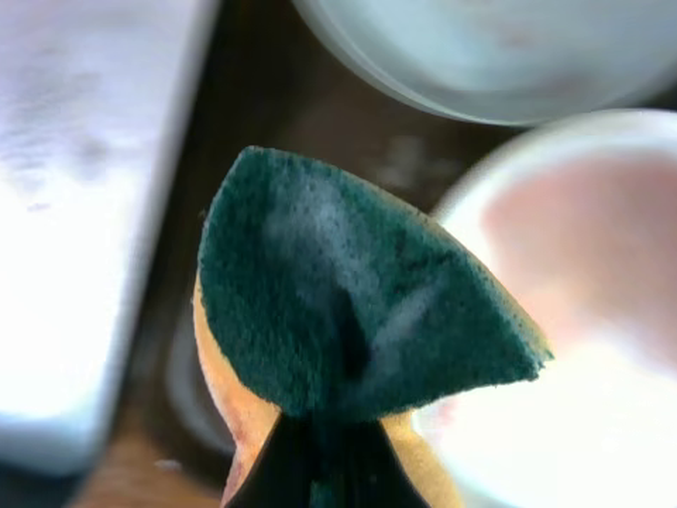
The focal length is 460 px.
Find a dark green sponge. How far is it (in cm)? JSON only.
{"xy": [367, 323], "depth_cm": 7.6}
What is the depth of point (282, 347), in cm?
7.8
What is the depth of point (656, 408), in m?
0.197
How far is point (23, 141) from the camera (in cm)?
18.2
